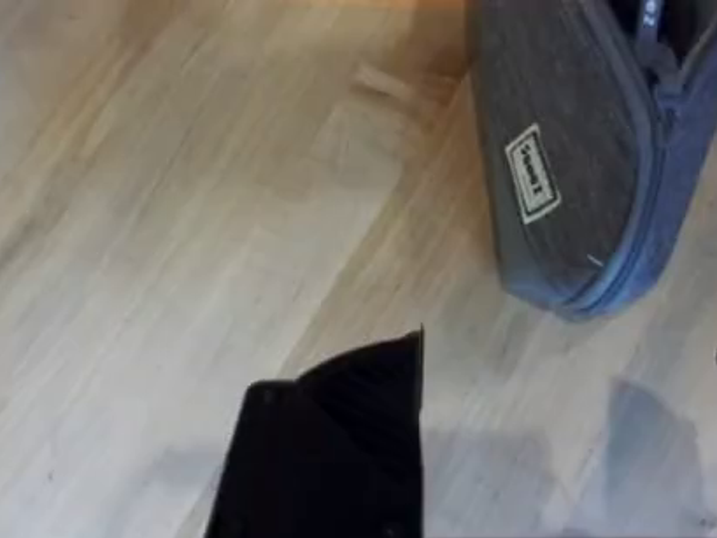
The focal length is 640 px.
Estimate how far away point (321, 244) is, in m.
0.30
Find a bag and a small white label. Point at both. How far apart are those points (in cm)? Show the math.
Bag: pixel (602, 76), depth ~ 22.7 cm
Small white label: pixel (540, 198), depth ~ 26.5 cm
Difference across the image ~ 3.9 cm
Depth difference = 26.5 - 22.7 = 3.8 cm
Distance = sqrt(difference across the image**2 + depth difference**2) = sqrt(3.9**2 + 3.8**2) = 5.4 cm
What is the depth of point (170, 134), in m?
0.30
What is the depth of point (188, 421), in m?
0.28
